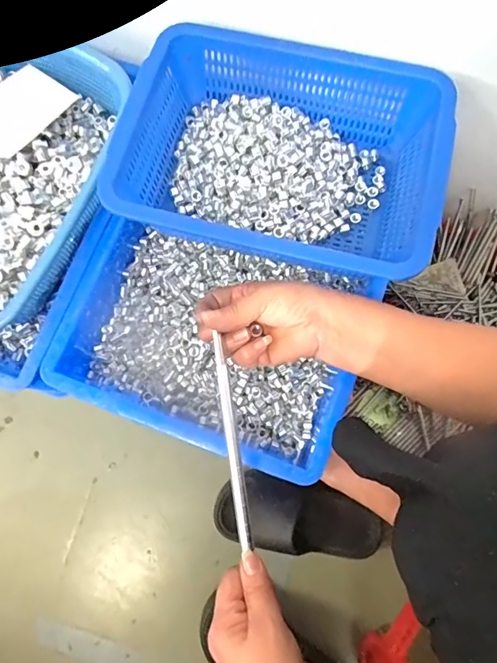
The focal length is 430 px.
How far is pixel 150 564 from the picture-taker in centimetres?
69.1

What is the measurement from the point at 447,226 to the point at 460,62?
212mm

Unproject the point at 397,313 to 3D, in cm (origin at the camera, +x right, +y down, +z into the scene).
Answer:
(12.8, -1.5, 36.6)

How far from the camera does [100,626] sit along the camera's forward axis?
0.668 meters

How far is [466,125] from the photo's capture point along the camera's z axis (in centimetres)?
50.1

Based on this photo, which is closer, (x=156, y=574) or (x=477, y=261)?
(x=477, y=261)

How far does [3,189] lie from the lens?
1.641 feet

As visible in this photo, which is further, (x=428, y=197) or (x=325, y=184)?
(x=325, y=184)

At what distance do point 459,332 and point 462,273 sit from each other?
12.89 inches

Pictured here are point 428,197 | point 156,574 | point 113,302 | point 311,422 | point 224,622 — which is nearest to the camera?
point 224,622

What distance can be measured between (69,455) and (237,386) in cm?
40.9

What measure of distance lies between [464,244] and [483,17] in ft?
0.887

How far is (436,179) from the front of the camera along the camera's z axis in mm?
388

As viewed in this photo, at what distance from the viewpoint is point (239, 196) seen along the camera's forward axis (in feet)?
1.523

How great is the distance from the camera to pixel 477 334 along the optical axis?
1.099 feet

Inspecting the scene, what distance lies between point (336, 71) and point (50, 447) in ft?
2.311

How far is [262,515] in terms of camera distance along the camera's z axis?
0.607 m

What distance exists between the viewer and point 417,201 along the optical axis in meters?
0.398

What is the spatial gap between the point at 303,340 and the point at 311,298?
0.038 metres

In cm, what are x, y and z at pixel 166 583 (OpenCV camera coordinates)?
(-13.2, 40.6, 68.8)

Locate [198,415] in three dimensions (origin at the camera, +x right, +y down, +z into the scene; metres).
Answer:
(-0.057, 0.097, 0.488)

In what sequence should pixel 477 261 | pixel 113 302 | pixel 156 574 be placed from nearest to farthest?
pixel 113 302 < pixel 477 261 < pixel 156 574

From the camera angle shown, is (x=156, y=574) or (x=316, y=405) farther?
(x=156, y=574)
